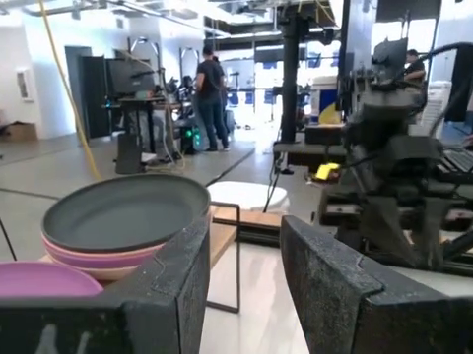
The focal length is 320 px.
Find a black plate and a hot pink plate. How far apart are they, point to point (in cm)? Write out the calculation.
Black plate: at (126, 212), depth ≈ 41.3 cm
Hot pink plate: at (14, 279), depth ≈ 28.7 cm
Gap across the image ≈ 8.2 cm
Depth gap = 41.3 - 28.7 = 12.6 cm
Distance = sqrt(gap across the image^2 + depth gap^2) = sqrt(8.2^2 + 12.6^2) = 15.0 cm
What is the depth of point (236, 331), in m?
0.461
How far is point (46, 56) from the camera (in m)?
5.376
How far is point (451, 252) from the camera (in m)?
0.569
